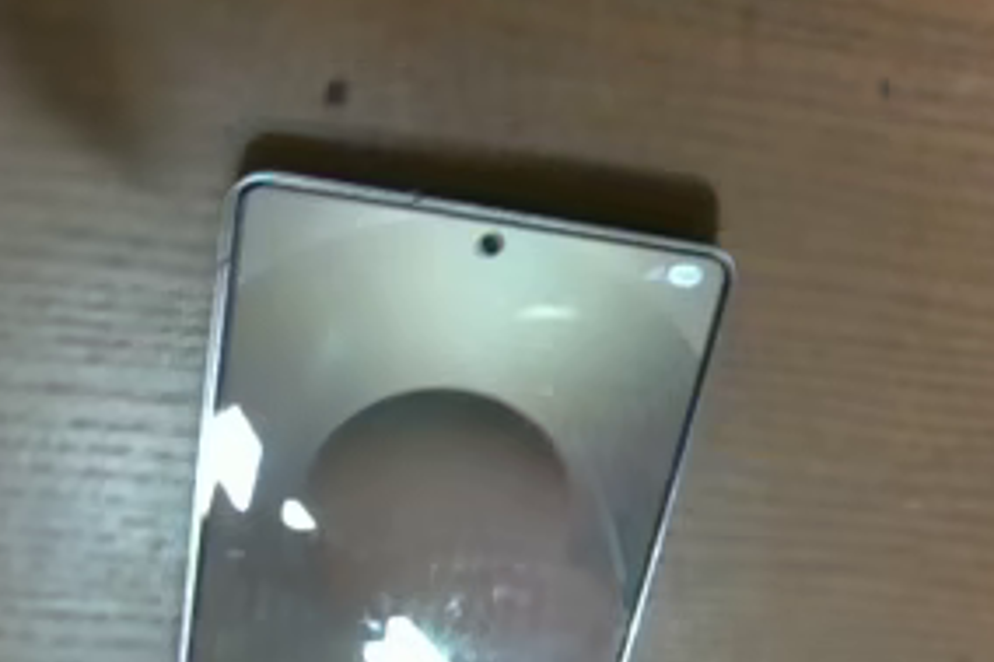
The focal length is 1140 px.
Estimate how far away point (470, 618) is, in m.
0.196
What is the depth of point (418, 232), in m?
0.167
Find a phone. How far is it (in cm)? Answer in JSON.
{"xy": [460, 348], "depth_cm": 17.5}
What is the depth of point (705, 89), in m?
0.172
